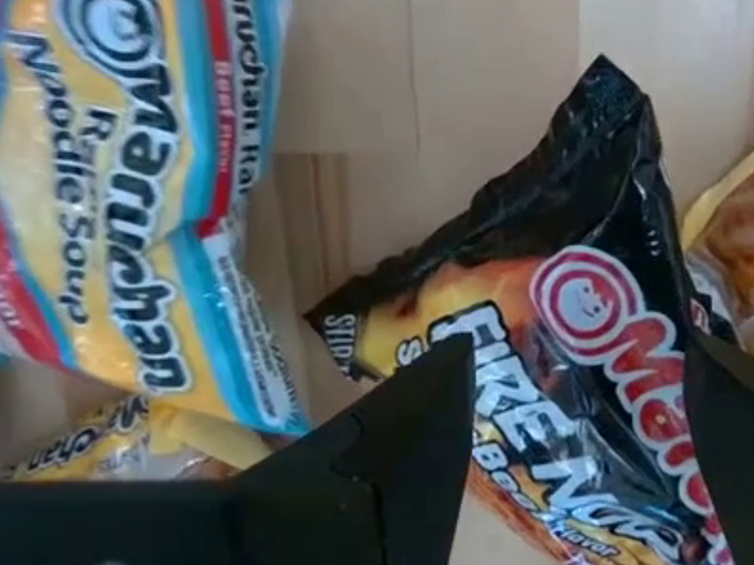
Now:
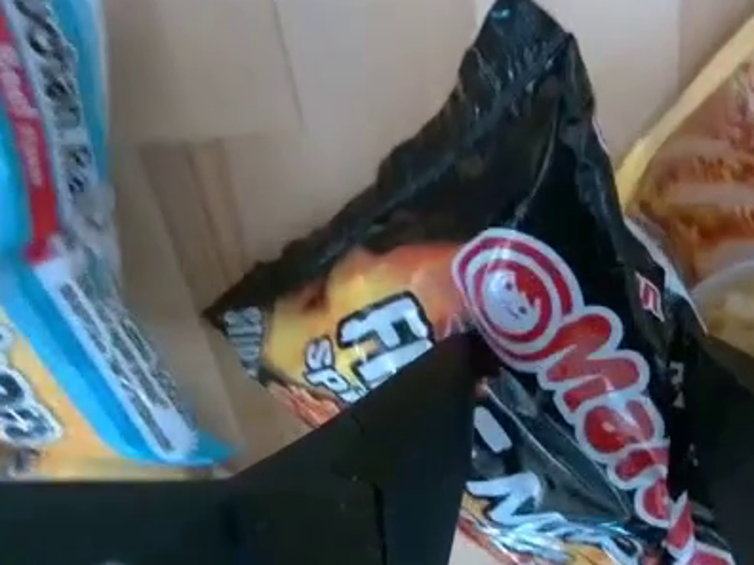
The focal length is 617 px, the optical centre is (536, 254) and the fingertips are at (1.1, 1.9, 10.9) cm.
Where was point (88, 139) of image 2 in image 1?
[260, 141]
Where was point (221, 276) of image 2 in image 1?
[323, 283]
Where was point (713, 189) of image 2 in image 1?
out of view
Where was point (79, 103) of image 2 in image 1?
[259, 111]
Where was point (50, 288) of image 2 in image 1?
[212, 258]
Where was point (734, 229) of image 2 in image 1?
out of view
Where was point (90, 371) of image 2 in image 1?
[227, 334]
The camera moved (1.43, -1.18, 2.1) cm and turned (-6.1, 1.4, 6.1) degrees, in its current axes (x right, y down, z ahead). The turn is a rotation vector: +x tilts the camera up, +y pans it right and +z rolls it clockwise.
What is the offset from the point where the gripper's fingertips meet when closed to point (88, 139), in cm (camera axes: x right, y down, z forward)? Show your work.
Match in image 1: (260, 141)
Lens distortion: small
Without the rotation = (260, 141) rotated by (6.1, -1.4, -6.1) degrees = (221, 102)
Disparity in x = 221 - 88 = 133 px
Pixels from centre = 221 - 536 = -315 px
Depth = (focal length * move right - pixels from centre * move ahead) / disparity = (617 * 1.43 - (-315) * 2.1) / 133 = (882.31 - (-661.5)) / 133 = 1543.81 / 133 = 11.6 cm
Right of the camera: about -8.6 cm
Down from the camera: about -2.2 cm
Offset = (right, down, depth) - fingertips = (-8.6, -2.2, 11.6) - (1.1, 1.9, 10.9) = (-9.7, -4.1, 0.7) cm
Is that point where the fingertips would close? no
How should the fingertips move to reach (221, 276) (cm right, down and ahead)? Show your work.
Match in image 1: (323, 283)
Lens distortion: small
Without the rotation = (323, 283) rotated by (6.1, -1.4, -6.1) degrees = (307, 241)
Disparity in x = 307 - 221 = 86 px
Pixels from centre = 307 - 536 = -229 px
Depth = (focal length * move right - pixels from centre * move ahead) / disparity = (617 * 1.43 - (-229) * 2.1) / 86 = (882.31 - (-480.9)) / 86 = 1363.21 / 86 = 15.9 cm
Right of the camera = (x - centre x) * depth / focal length = (221 - 536) * 15.9 / 617 = -8.1 cm
Down from the camera = (y - centre y) * depth / focal length = (276 - 254) * 15.9 / 617 = 0.6 cm
Offset = (right, down, depth) - fingertips = (-8.1, 0.6, 15.9) - (1.1, 1.9, 10.9) = (-9.2, -1.3, 5.0) cm
Is that point where the fingertips would close? no
